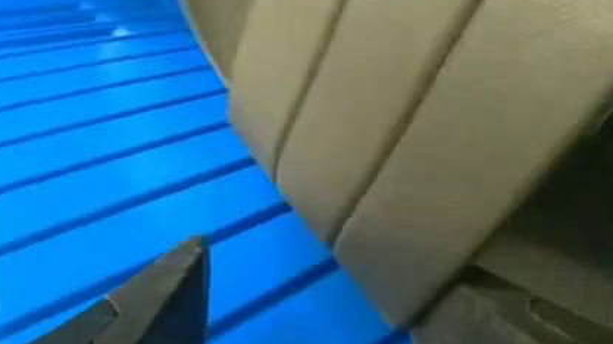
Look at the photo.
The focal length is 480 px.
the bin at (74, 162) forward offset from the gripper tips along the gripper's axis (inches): 3.1
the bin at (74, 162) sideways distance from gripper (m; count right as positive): -0.087
